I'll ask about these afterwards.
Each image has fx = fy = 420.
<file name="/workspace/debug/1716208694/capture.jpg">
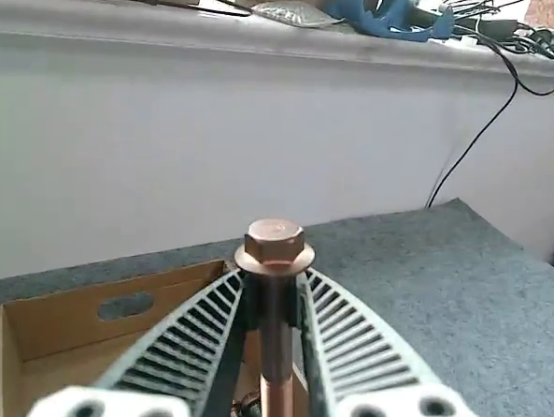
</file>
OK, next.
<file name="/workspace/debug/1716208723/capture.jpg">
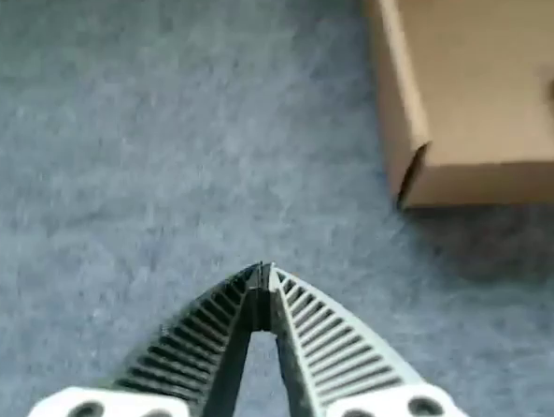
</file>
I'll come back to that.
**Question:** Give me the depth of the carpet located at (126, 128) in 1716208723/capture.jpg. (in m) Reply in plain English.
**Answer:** About 0.250m from the camera.

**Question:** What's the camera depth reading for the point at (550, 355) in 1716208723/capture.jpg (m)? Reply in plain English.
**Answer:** Maybe 0.178m.

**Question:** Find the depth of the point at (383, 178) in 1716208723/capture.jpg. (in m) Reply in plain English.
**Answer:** I'd estimate 0.217m.

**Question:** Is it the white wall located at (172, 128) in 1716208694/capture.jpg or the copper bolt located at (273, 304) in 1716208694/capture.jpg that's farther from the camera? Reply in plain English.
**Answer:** The white wall is the farther one.

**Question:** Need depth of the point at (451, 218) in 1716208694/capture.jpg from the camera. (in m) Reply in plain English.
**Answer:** Somewhere near 0.707m.

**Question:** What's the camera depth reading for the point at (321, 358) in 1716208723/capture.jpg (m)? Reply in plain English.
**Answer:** That's 0.088m.

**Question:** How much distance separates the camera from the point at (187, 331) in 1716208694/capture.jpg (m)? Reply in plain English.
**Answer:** That's 0.098m.

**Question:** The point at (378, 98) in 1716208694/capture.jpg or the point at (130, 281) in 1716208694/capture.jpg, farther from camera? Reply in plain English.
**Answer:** The point at (378, 98) in 1716208694/capture.jpg, I'd say.

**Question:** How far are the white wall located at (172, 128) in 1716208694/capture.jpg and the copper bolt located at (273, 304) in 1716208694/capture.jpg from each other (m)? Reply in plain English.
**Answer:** It comes to 0.341m.

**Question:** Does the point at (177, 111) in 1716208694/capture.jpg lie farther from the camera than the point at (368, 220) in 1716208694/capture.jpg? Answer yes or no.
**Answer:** No.

